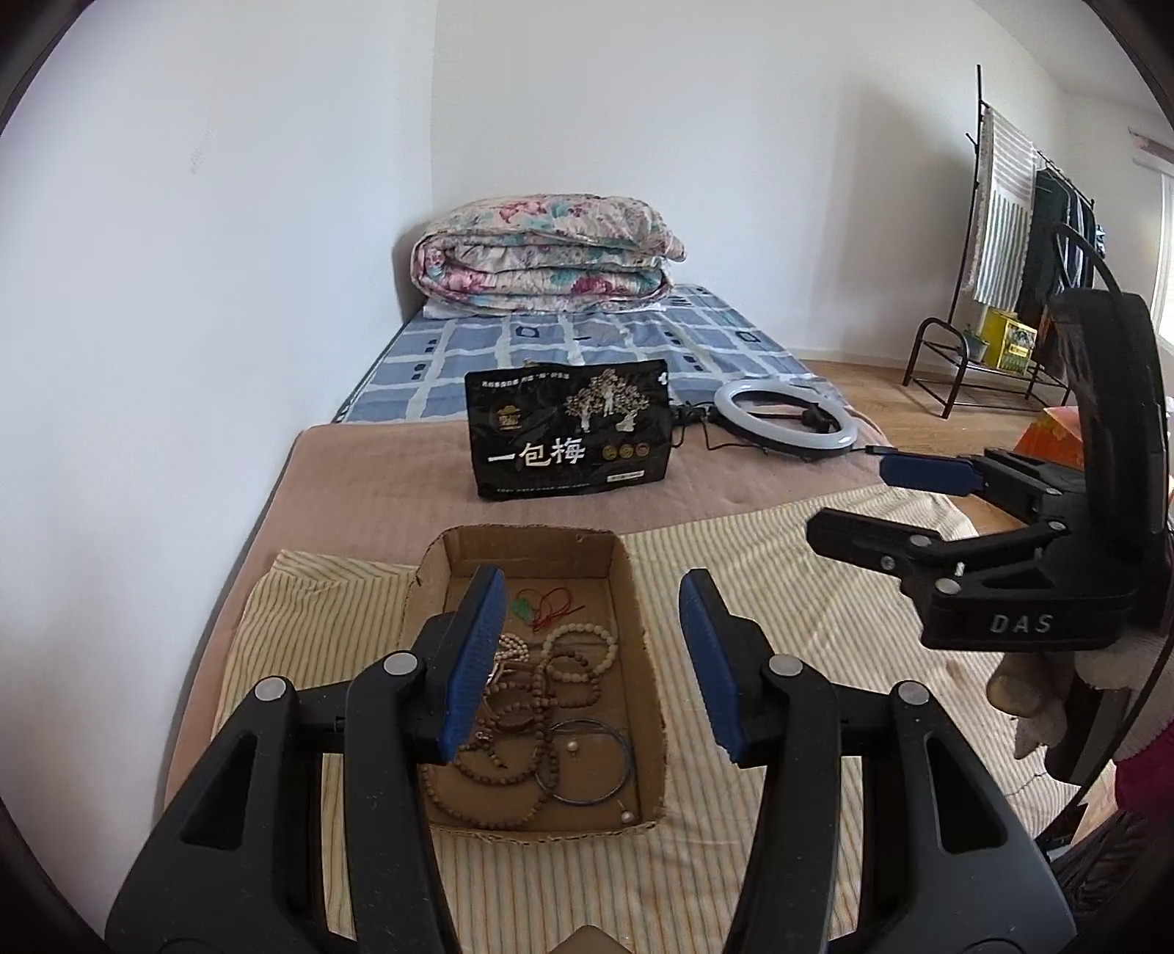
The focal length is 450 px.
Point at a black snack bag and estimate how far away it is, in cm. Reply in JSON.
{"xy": [548, 428], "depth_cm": 50.9}
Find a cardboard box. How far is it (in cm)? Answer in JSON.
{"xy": [540, 558], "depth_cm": 41.0}
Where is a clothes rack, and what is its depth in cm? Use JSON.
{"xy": [955, 352], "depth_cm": 152.9}
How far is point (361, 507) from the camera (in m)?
0.491
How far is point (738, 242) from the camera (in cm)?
158.5
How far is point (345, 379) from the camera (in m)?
0.772
